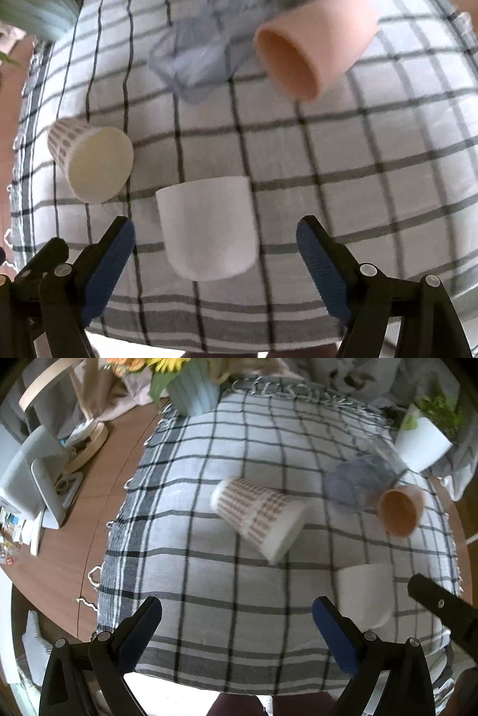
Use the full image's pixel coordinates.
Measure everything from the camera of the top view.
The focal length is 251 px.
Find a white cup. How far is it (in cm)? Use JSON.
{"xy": [207, 228], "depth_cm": 14.6}
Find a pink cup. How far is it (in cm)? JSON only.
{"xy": [313, 44], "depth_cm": 15.0}
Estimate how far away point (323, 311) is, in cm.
15.9
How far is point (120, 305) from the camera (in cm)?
20.7
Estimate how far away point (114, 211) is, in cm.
23.5
